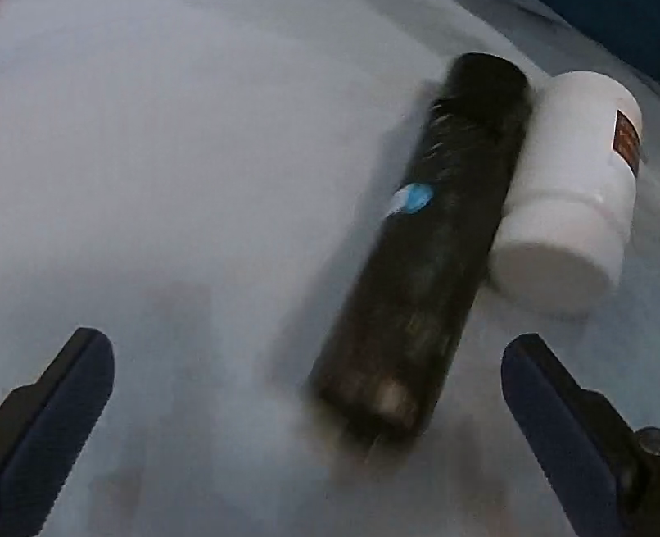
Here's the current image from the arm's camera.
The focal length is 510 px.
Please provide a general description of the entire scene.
A long black cylinder with a small blue and white mark lies on a pale surface, beside a white bottle bearing a dark reddish-brown label. Two dark gripper fingers extend into view from the lower left and lower right. The image is somewhat blurred, and a dark blue-green area is visible in the upper right corner.
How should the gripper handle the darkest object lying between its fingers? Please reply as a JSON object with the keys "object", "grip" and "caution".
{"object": "dark cylinder", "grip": "close the fingers across its narrow sides, near the middle of its length", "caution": "it may roll, and a neighbouring object lies against it"}
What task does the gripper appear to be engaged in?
Apparently grasping or releasing an object
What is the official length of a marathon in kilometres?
42.195 kilometres
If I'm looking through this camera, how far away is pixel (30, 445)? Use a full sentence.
Pixel (30, 445) is at a depth of 2.8 in.
